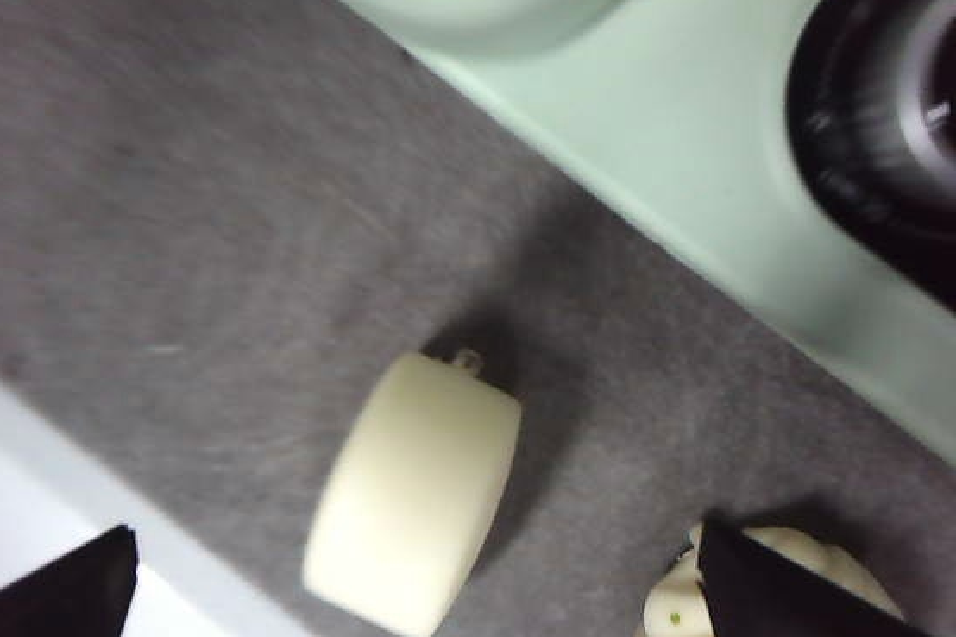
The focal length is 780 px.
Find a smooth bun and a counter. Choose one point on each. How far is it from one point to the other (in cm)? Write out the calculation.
Smooth bun: pixel (416, 492), depth ≈ 16.2 cm
Counter: pixel (164, 209), depth ≈ 20.4 cm
Gap across the image ≈ 9.4 cm
Depth gap = 20.4 − 16.2 = 4.2 cm
Total distance = √(gap across the image² + depth gap²) = √(9.4² + 4.2²) = 10.3 cm
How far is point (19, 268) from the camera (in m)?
0.22
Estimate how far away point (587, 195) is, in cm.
17.9
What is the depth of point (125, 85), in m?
0.20
